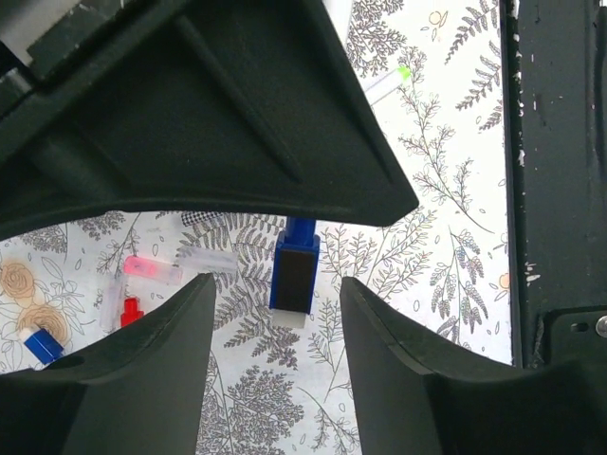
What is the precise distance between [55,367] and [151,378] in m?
0.017

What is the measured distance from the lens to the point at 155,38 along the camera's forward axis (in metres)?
0.083

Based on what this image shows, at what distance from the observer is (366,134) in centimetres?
10.3

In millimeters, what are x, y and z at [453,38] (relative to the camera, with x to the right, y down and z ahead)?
(92, -117, 255)

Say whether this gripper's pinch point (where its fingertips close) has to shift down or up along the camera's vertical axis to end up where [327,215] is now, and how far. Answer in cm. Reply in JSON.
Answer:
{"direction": "up", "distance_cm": 2.4}

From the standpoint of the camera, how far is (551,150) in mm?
262

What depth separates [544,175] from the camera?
10.40 inches

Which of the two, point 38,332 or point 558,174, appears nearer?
point 558,174

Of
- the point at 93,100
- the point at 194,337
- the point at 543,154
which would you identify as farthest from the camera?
the point at 543,154

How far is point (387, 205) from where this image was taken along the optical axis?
0.380 feet

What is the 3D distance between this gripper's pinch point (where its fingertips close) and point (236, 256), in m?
0.131

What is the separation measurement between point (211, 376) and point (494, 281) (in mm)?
208

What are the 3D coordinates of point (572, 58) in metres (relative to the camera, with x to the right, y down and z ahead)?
(0.163, -0.103, 0.254)

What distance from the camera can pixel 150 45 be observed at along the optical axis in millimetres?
84

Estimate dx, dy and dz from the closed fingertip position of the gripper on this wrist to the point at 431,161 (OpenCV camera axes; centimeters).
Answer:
(9.1, -6.3, 11.7)

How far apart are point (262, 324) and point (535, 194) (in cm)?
20.0

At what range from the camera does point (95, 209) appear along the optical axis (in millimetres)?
89

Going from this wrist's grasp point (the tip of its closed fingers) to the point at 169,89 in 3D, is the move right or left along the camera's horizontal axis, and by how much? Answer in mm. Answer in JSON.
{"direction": "left", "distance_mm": 21}

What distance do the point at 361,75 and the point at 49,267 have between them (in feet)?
0.837

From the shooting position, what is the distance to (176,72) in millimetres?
88

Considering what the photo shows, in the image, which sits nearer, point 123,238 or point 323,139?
point 323,139

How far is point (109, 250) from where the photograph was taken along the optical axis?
0.926ft

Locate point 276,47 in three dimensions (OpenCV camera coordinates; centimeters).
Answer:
(-0.6, -4.0, 9.0)

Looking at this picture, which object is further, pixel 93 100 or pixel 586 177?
pixel 586 177

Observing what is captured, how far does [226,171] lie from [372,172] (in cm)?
3.9

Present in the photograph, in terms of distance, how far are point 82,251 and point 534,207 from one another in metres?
0.308

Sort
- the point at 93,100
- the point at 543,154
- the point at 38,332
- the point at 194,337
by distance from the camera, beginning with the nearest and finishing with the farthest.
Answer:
the point at 93,100, the point at 194,337, the point at 543,154, the point at 38,332
